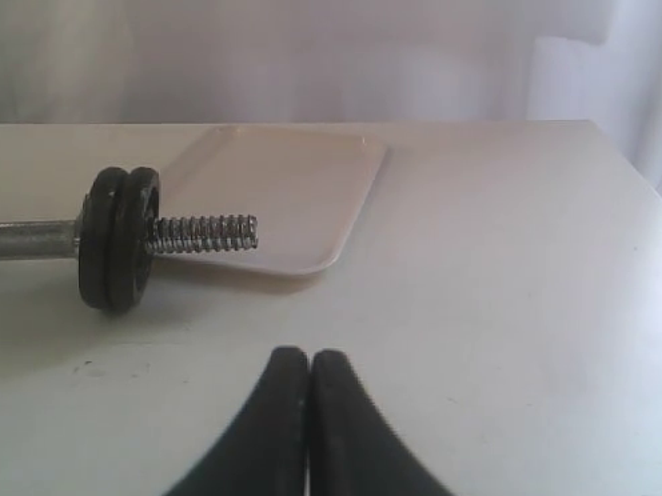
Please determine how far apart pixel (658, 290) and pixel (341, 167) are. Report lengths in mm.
It's about 293 mm.
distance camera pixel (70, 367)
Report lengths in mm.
Close to 402 mm.
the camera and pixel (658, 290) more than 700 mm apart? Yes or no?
No.
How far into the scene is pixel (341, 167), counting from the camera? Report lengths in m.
That's 0.631 m.
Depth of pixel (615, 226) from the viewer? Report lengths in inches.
That's 21.0 in.
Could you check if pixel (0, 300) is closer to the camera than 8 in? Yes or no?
No.
